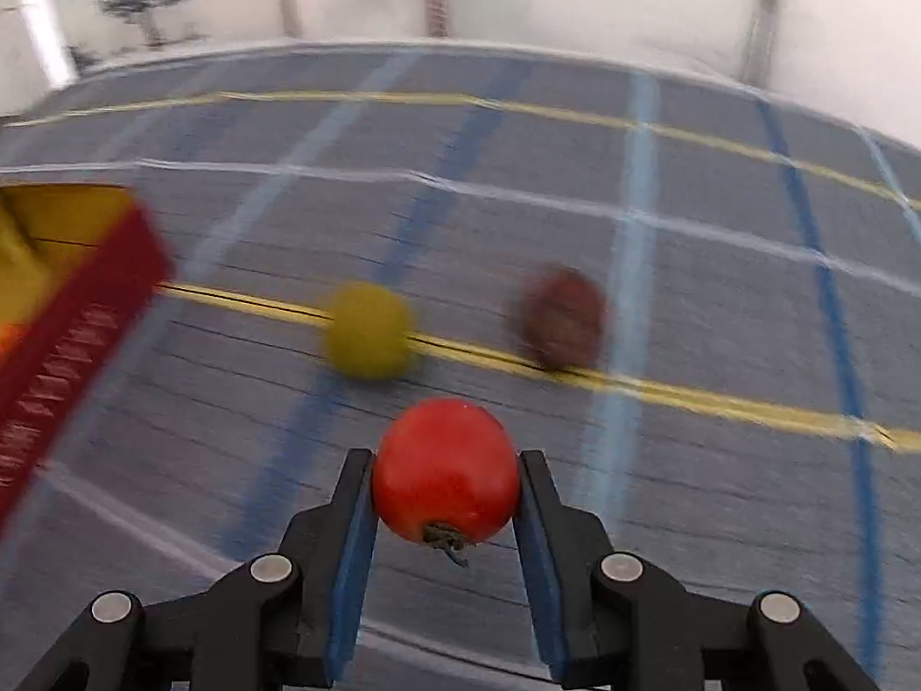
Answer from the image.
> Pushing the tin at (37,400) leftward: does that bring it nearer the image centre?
No.
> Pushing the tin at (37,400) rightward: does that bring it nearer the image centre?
Yes.
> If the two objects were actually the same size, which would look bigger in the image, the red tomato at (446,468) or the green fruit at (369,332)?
The red tomato.
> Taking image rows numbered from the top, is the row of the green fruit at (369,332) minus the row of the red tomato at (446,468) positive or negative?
Negative.
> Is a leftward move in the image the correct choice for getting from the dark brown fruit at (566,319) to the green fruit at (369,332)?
Yes.
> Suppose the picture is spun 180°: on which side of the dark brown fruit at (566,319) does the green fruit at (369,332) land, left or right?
Right.
